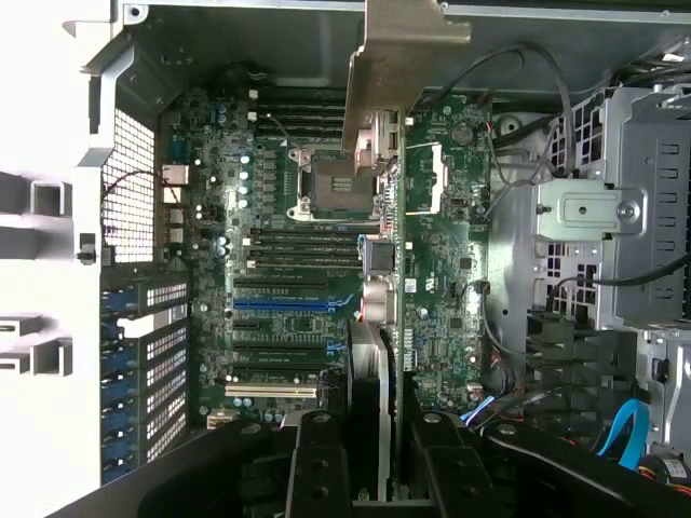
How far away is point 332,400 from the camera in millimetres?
124

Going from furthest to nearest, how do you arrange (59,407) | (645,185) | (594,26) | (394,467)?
(59,407) → (645,185) → (594,26) → (394,467)

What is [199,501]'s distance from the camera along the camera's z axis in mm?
87

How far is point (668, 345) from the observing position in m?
0.323

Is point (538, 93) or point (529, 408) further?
point (538, 93)

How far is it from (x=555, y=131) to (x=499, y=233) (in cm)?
11.2

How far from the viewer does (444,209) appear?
0.408m

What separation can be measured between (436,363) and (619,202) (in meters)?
0.209

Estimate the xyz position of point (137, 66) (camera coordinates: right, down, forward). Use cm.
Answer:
(-13.8, -13.2, 28.0)

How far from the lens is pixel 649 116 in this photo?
1.055 feet

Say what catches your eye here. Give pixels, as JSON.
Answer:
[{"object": "pale metal bracket", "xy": [406, 64]}]

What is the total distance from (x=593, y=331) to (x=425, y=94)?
25.6cm

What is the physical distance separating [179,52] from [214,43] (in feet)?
0.114

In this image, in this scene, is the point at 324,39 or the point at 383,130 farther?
the point at 324,39

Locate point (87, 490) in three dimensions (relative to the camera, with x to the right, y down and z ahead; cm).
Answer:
(-16.0, 14.1, 26.2)

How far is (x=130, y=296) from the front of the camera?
0.295 metres

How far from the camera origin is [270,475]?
9.8cm

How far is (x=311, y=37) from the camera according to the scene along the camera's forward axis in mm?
307
